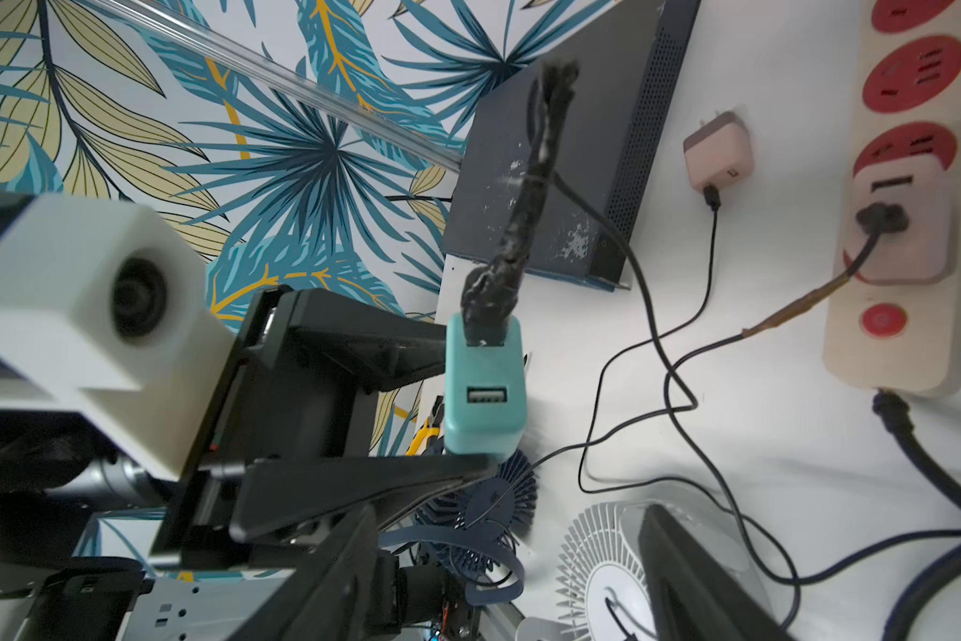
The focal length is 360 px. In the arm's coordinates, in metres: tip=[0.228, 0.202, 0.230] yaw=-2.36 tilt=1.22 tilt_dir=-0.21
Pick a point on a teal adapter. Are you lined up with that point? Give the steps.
Teal adapter: pixel (485, 389)
Where the gripper would land if lowered straight down: (827, 513)
Gap right in the picture ≈ -0.008 m
Gap up in the picture ≈ 0.035 m
Picture right, in the arm's axes = (cos(yaw), sin(yaw)) = (cos(-2.36), sin(-2.36)) = (-0.710, -0.704)
Picture up, in the arm's axes = (-sin(yaw), cos(yaw)) = (0.704, -0.710)
Move = gap right × picture right + gap up × picture up = -0.008 × (-0.710, -0.704) + 0.035 × (0.704, -0.710) = (0.030, -0.019) m
New position = tip + move = (0.228, 0.202) + (0.030, -0.019) = (0.258, 0.183) m
Length of the move = √(0.030² + (-0.019)²) = 0.036 m
Lined up (within 0.02 m)? 0.036 ≥ 0.02, so no
